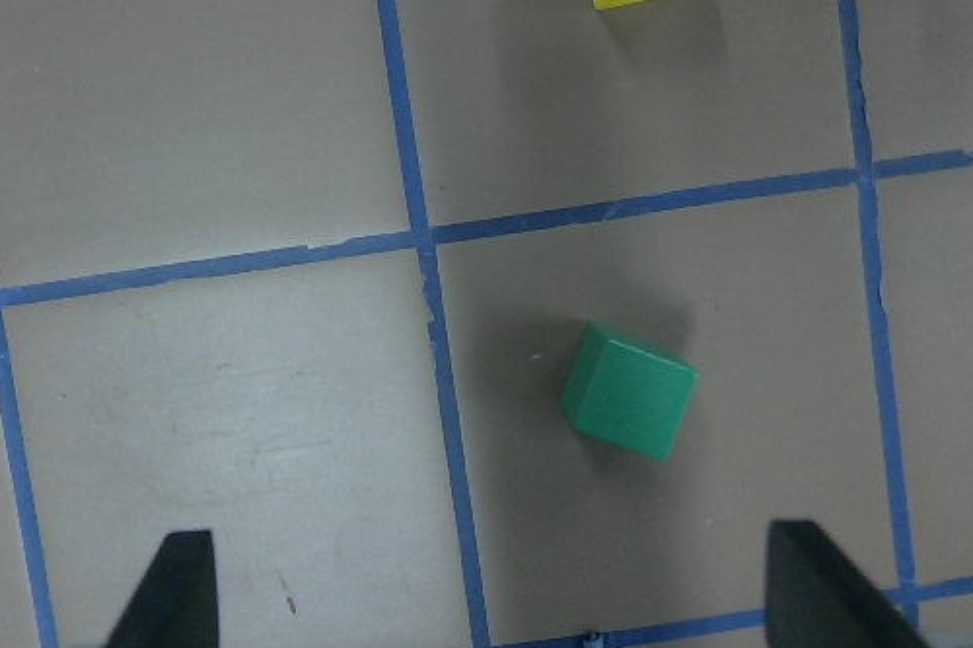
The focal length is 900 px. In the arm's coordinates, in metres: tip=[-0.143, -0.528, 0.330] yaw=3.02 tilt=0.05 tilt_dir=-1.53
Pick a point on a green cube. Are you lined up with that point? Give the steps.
Green cube: at (627, 392)
Going straight down, the gripper lands at: (442, 289)
Gap right in the picture ≈ 0.090 m
Gap up in the picture ≈ -0.045 m
Picture right, in the arm's axes = (cos(yaw), sin(yaw)) = (cos(3.02), sin(3.02)) = (-0.993, 0.121)
Picture up, in the arm's axes = (-sin(yaw), cos(yaw)) = (-0.121, -0.993)
Move = gap right × picture right + gap up × picture up = 0.090 × (-0.993, 0.121) + (-0.045) × (-0.121, -0.993) = (-0.084, 0.056) m
New position = tip + move = (-0.143, -0.528) + (-0.084, 0.056) = (-0.227, -0.472) m
Distance to move = √((-0.084)² + 0.056²) = 0.101 m
Lined up (within 0.02 m)? 0.101 ≥ 0.02, so no
